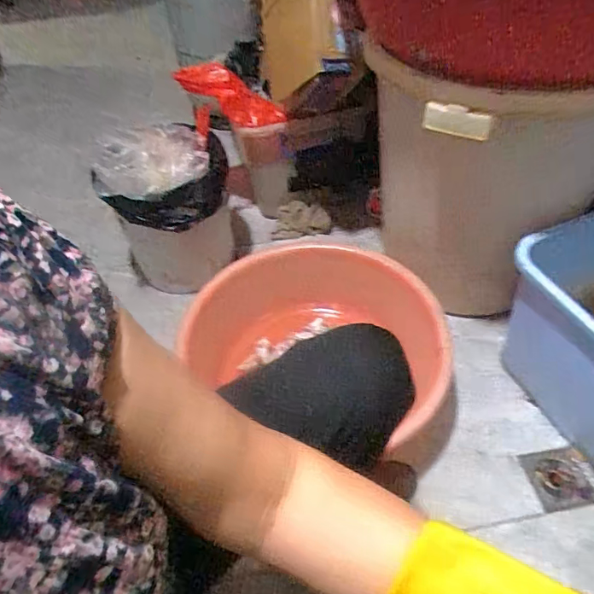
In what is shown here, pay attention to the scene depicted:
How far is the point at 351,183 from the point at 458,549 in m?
1.204

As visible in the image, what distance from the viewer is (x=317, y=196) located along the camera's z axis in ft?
5.025

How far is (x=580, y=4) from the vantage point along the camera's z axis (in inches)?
23.49

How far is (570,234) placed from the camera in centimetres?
91.4

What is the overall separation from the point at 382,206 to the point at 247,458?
3.899 feet

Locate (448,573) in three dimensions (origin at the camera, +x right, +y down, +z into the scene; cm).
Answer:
(9.5, 17.4, 30.5)

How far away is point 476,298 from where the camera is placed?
1501 millimetres

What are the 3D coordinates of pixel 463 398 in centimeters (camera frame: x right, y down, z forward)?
(34.9, 21.2, 101.2)

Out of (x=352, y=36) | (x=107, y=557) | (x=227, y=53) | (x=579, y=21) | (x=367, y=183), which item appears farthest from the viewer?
(x=227, y=53)

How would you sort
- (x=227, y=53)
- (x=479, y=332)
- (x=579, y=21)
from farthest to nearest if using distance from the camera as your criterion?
(x=227, y=53) > (x=479, y=332) > (x=579, y=21)

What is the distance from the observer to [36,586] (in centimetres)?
22.3

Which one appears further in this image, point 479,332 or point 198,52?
point 198,52

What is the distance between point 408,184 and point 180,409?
46.98 inches

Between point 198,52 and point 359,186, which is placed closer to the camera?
point 359,186

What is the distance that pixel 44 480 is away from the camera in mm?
222

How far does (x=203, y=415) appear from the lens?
31.4 cm

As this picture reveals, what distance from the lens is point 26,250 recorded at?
23.3 cm

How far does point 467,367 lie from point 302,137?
2.486 ft

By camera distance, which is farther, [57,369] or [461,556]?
[461,556]

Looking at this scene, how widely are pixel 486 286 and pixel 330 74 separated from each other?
0.798 m

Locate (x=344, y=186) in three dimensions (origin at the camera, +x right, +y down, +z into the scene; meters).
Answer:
(0.140, -0.327, 1.430)

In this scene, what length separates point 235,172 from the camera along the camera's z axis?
1727 millimetres

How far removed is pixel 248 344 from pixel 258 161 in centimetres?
75.2
